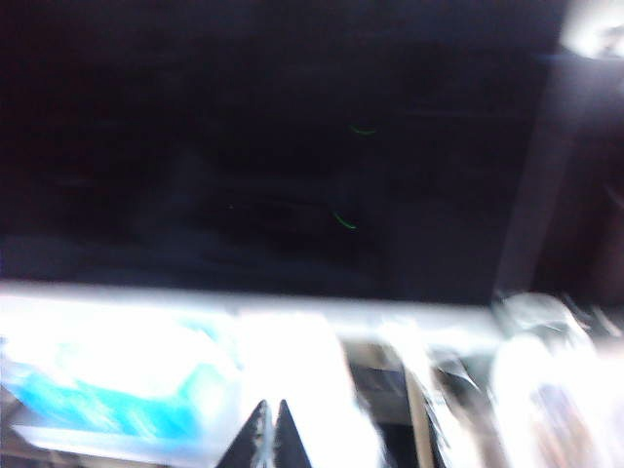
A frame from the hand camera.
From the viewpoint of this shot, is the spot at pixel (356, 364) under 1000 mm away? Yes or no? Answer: yes
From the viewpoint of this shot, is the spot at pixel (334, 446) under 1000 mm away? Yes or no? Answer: yes
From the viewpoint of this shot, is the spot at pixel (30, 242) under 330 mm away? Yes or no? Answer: no
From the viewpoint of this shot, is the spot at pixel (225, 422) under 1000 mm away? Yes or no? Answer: yes
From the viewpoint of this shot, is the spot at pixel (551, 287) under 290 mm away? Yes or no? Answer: no
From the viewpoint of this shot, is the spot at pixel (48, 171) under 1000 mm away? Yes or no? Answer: yes
